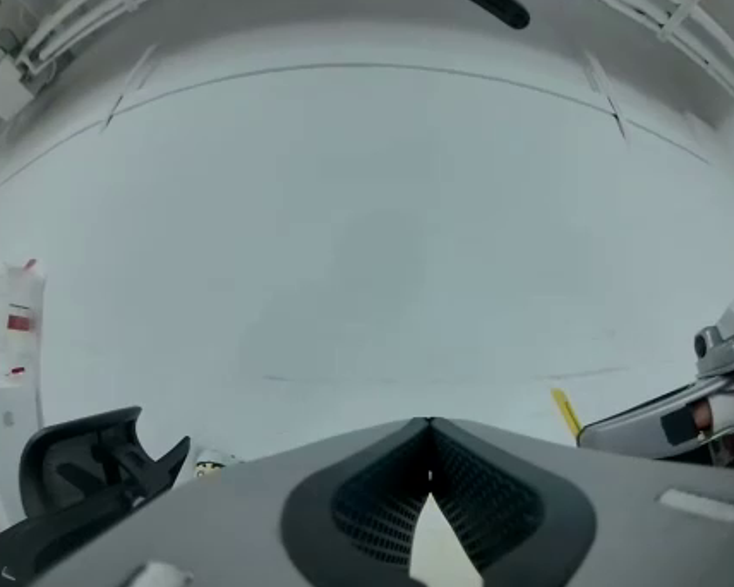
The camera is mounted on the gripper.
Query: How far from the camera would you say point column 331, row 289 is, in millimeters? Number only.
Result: 648
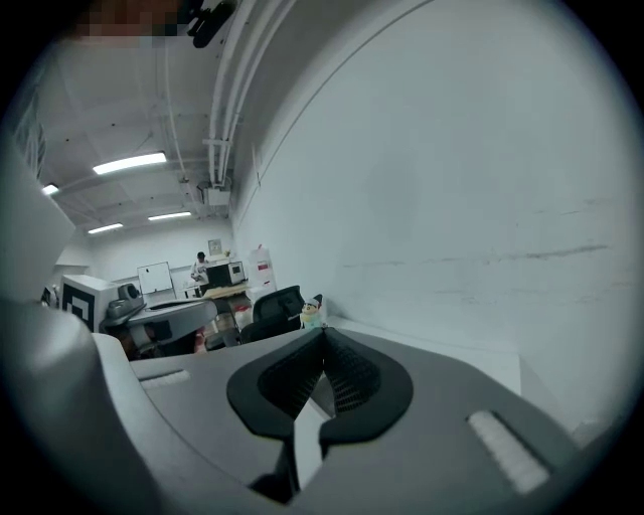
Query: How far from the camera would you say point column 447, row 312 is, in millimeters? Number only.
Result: 399
